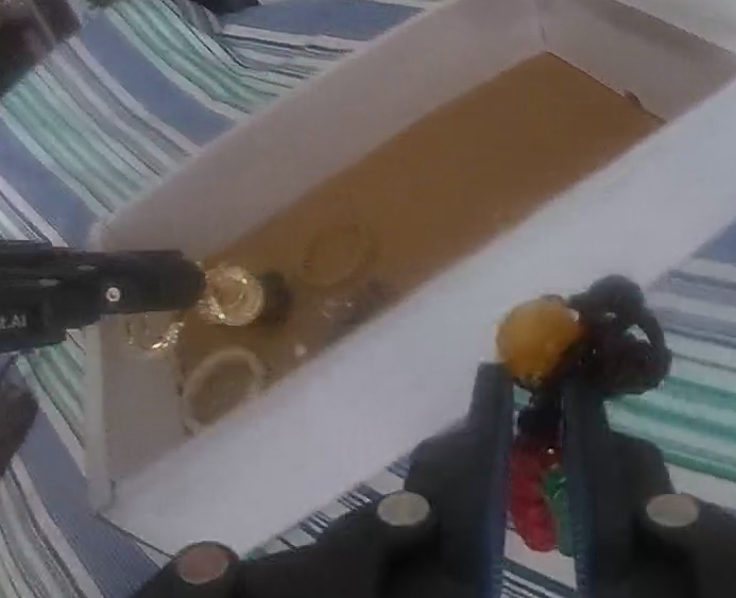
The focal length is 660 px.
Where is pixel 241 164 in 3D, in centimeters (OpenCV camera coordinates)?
(-11.6, -11.6, 57.1)

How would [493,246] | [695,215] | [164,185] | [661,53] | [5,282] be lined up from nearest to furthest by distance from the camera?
[5,282] < [493,246] < [695,215] < [661,53] < [164,185]

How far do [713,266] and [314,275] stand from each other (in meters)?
0.305

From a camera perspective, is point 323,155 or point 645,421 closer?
point 645,421

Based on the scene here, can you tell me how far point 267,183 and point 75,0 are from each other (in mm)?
3419

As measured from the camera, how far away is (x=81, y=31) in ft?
2.598

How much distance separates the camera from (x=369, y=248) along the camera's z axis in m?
0.519

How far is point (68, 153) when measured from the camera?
784 mm

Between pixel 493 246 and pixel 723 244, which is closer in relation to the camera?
pixel 493 246

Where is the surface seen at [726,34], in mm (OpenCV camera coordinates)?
(224, -167, 342)

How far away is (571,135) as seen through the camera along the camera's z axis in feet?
1.627

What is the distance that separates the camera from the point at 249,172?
1.895 feet

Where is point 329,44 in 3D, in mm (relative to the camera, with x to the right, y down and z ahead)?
(-55, -301, 743)

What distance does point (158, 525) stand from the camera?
35.6 centimetres

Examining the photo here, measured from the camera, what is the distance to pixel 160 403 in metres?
0.472

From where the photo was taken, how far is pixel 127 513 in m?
0.342

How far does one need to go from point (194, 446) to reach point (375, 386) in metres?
0.104

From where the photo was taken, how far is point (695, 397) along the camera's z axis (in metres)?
0.320

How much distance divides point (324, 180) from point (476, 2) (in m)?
0.217

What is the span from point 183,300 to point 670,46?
1.182 feet

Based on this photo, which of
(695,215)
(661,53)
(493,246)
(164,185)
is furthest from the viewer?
(164,185)

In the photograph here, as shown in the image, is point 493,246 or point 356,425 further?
point 356,425

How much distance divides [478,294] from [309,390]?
3.90 inches
